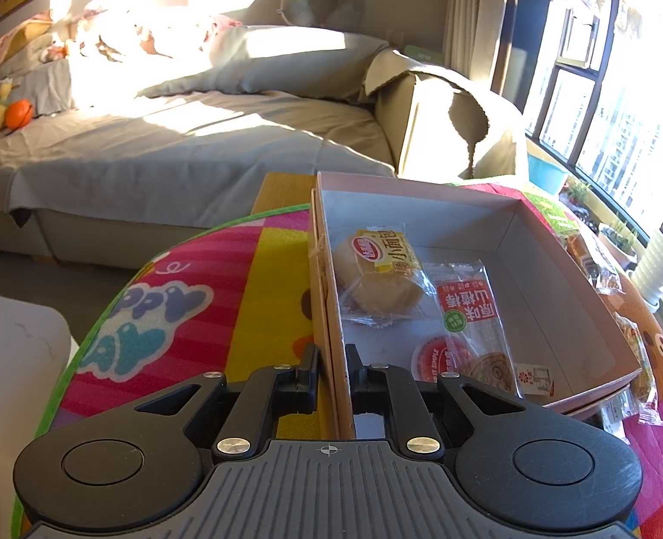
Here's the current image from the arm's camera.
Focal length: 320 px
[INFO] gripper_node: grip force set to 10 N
Need to know the nearer one: the box at (413, 187) or the spot at (379, 275). Tell me briefly.

I'd say the spot at (379, 275).

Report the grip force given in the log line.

The grip force was set to 10 N.

How far from the camera would you say point (418, 536) is, in cm? Tell me briefly.

Depth: 3.5 cm.

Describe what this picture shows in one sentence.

A dark gripper holds the edge of an open box containing a few wrapped snacks, on a table with a colourful cover in a sunlit room.

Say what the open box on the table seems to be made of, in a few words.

Cardboard or paperboard.

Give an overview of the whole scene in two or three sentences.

A sunlit room has a sofa with a light-coloured cover along the back and a large window on the right with buildings outside. In front is a table with a bright, multicoloured cover, holding an open box with packaged snacks inside and more packets beside it. A dark two-fingered gripper reaches in from the bottom, with its fingers on either side of the box's wall.

how far between the spot at (379, 275) and point (418, 536)
(in cm) Tell me briefly.

Estimated: 16.6 cm.

